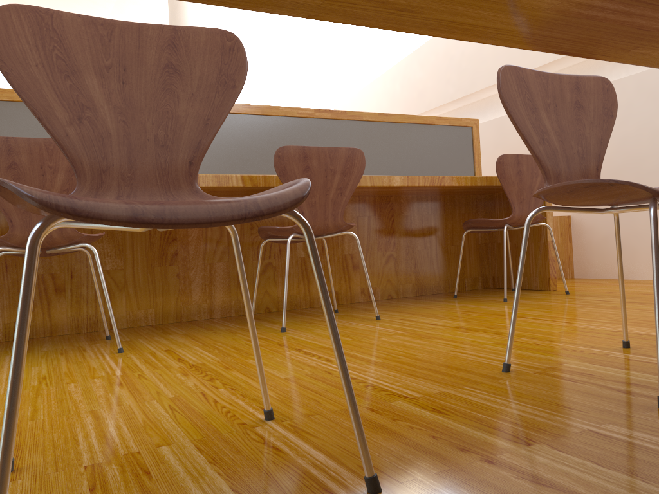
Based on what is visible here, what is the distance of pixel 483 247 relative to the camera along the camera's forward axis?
3392mm

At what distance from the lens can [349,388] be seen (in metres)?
0.69

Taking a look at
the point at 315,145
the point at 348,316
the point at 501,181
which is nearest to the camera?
the point at 348,316

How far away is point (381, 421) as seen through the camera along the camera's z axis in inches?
38.1

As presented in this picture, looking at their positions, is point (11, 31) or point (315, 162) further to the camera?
point (315, 162)

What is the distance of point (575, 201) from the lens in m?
1.15

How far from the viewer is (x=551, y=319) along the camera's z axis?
6.61 ft

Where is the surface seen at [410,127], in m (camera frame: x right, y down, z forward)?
(0.46, -0.68, 3.23)

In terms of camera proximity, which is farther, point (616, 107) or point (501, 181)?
point (501, 181)

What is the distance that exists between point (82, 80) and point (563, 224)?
346 centimetres

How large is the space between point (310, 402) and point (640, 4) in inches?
33.0

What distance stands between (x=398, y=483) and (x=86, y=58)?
768 millimetres

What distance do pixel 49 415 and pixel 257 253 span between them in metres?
1.67

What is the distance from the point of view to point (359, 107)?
20.2 ft

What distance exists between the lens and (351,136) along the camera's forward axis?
306 centimetres

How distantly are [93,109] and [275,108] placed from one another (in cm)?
204

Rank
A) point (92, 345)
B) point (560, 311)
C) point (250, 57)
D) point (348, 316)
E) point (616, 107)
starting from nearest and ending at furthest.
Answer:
1. point (616, 107)
2. point (92, 345)
3. point (560, 311)
4. point (348, 316)
5. point (250, 57)

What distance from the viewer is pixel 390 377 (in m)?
1.28

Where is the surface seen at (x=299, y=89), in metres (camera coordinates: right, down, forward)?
(-0.41, -2.16, 7.80)

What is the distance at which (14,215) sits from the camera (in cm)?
173

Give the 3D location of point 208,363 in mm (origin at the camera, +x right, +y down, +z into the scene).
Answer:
(-333, 321, 1566)

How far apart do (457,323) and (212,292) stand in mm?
1174

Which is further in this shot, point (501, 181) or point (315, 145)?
point (315, 145)
